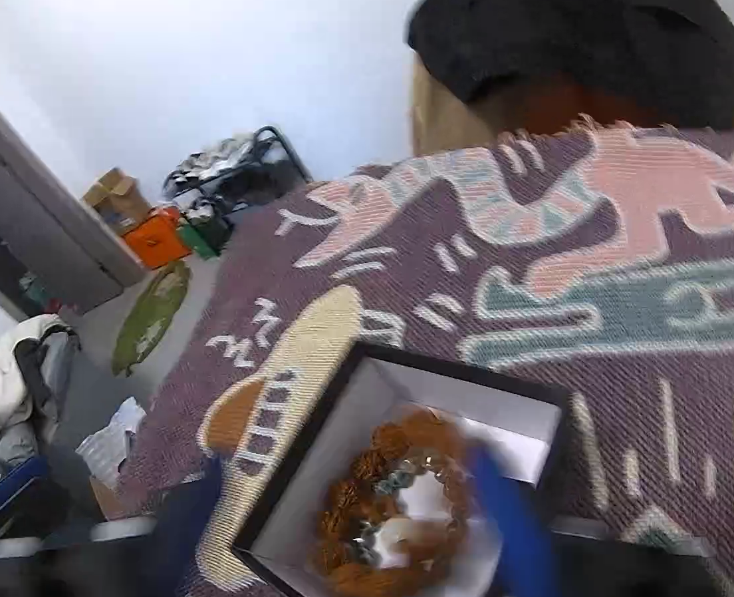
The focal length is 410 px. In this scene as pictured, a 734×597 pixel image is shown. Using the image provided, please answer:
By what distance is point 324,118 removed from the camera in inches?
64.30

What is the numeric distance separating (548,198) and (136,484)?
15.28 inches

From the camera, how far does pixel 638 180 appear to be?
0.254 m

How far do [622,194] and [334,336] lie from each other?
24.1cm

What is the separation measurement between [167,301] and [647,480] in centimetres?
231.3

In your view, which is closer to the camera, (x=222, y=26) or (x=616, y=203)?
(x=616, y=203)

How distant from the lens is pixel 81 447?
994mm

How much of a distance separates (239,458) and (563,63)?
526 millimetres

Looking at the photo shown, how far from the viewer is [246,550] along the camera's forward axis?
0.146 m

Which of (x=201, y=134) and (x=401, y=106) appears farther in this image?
(x=201, y=134)

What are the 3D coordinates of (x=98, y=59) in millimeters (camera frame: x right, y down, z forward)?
(-1267, -1212, 1420)

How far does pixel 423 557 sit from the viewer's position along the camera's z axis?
15.0 cm

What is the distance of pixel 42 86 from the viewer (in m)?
1.506

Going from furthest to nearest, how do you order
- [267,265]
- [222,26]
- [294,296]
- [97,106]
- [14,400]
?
[97,106], [222,26], [14,400], [267,265], [294,296]

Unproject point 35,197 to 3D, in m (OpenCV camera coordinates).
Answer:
(-2.088, -0.719, 1.922)

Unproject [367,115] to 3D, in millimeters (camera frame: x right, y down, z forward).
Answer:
(7, -765, 1591)

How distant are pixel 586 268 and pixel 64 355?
59.56 inches

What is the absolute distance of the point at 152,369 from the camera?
1.732 m

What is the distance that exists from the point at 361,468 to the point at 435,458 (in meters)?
0.038

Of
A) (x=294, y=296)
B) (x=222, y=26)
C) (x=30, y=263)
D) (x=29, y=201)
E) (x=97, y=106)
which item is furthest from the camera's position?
(x=30, y=263)

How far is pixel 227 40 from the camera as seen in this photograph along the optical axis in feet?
4.510

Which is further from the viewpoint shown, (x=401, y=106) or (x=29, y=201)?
(x=29, y=201)

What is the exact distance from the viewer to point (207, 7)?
1251 mm
